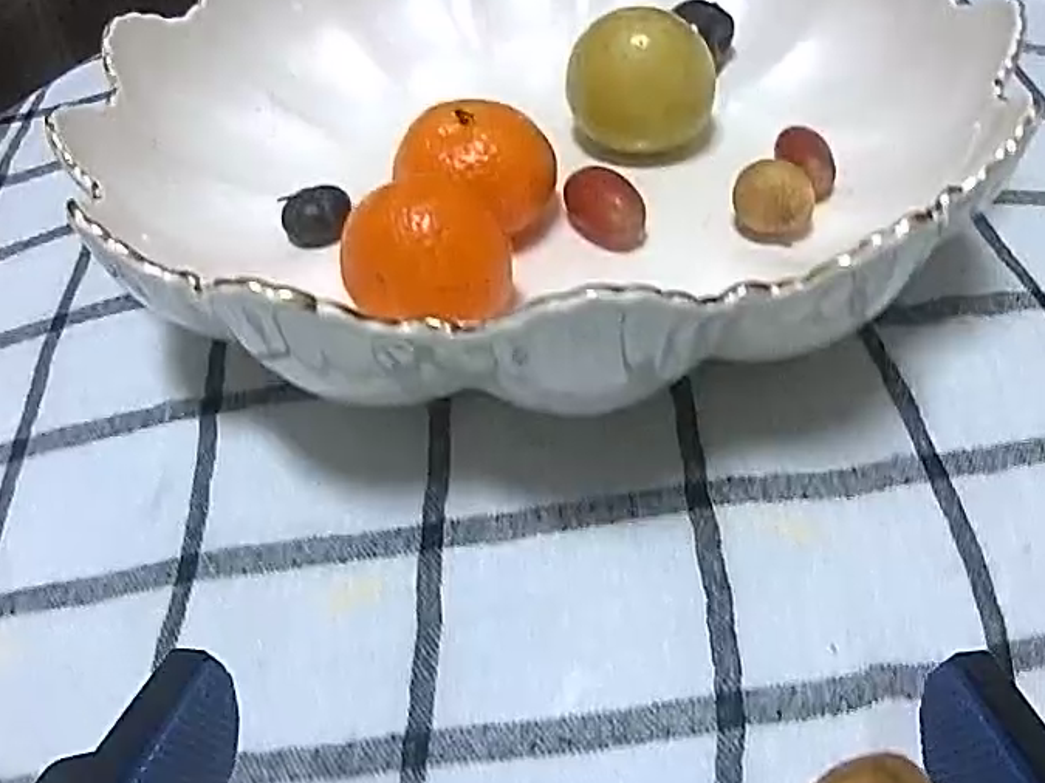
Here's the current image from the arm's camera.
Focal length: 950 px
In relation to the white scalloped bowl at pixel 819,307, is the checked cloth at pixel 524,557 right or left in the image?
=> Left.
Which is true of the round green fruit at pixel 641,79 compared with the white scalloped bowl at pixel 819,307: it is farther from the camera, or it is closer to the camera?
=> Farther.
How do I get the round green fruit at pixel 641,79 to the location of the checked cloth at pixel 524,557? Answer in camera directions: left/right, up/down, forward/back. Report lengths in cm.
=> 3.2 cm left, then 13.3 cm down, then 6.5 cm back.
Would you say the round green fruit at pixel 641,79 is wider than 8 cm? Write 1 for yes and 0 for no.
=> 0
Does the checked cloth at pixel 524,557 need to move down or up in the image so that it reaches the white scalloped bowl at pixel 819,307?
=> Up.
